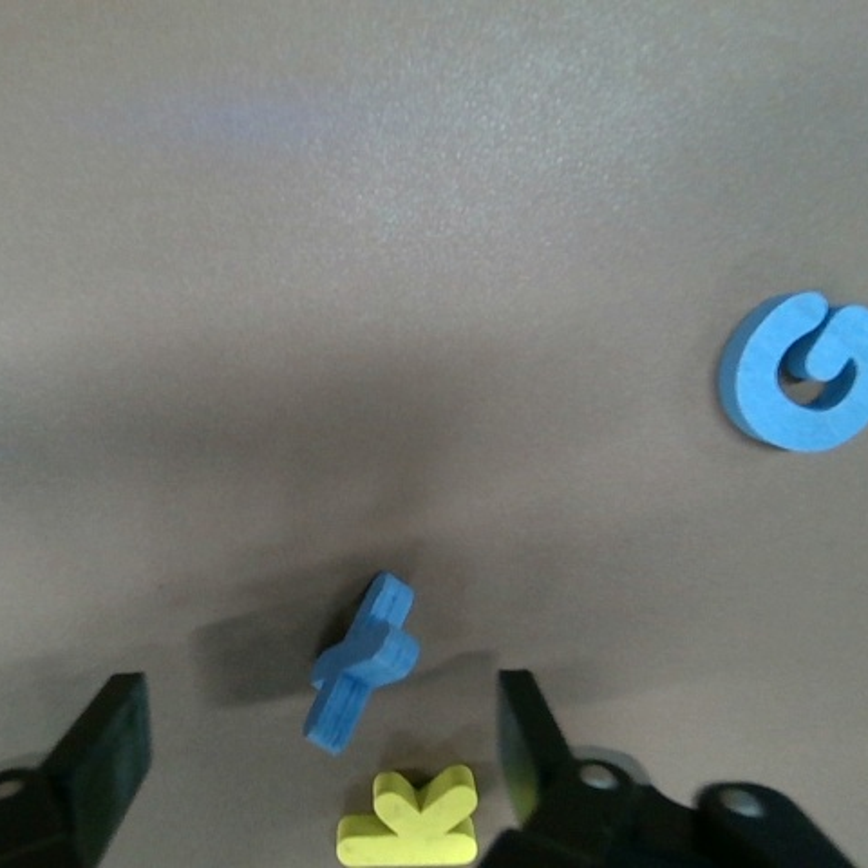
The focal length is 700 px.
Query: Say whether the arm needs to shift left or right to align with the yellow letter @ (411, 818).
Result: right
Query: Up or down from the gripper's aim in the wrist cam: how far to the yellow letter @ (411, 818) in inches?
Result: 1.0 down
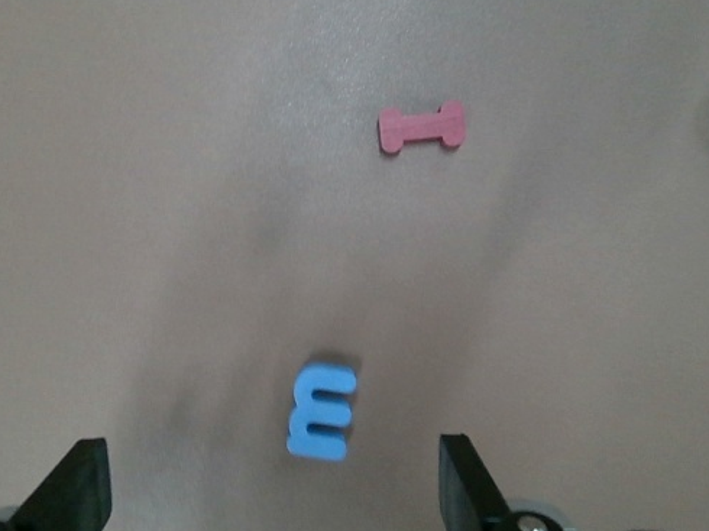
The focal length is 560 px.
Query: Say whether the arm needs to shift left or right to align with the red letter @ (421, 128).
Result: right
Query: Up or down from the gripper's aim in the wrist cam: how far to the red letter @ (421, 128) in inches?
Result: 3.8 up
